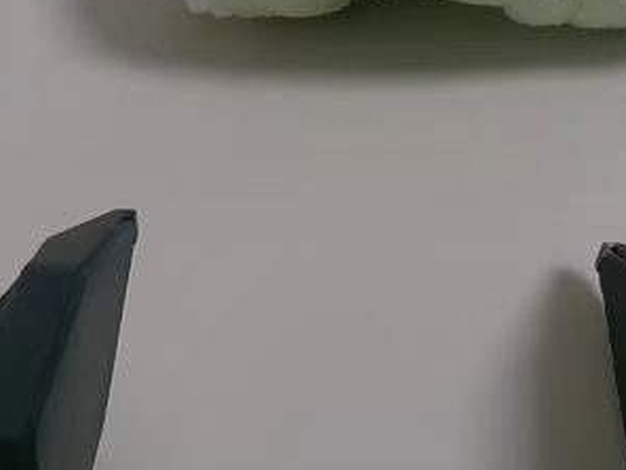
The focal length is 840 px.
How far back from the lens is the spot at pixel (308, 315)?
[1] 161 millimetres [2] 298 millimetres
1
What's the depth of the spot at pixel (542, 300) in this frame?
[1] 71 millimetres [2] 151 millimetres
2
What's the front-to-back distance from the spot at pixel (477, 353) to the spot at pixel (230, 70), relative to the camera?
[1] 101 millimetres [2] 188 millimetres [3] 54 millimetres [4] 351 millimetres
3
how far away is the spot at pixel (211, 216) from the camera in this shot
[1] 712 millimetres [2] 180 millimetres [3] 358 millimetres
2
